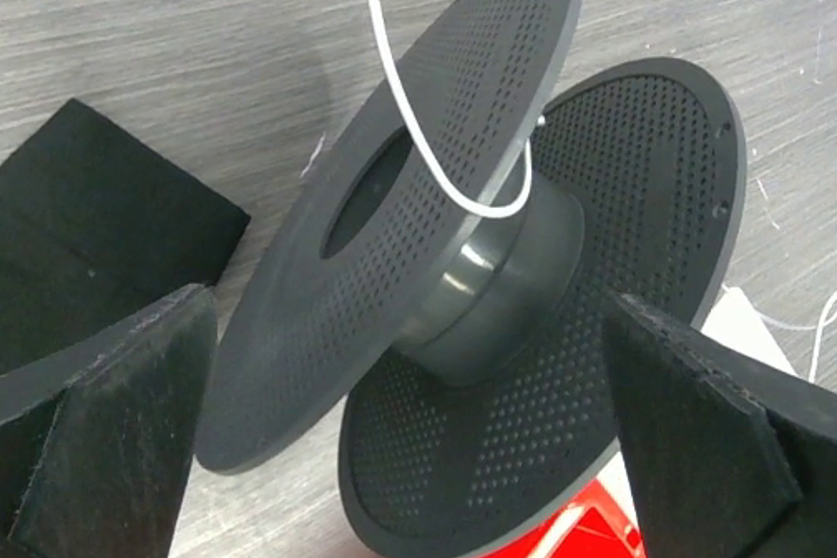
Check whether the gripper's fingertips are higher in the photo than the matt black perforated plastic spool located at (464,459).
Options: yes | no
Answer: yes
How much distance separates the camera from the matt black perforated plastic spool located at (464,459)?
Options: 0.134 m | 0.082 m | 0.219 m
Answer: 0.219 m
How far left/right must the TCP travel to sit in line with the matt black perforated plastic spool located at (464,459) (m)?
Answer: 0.016 m to the right
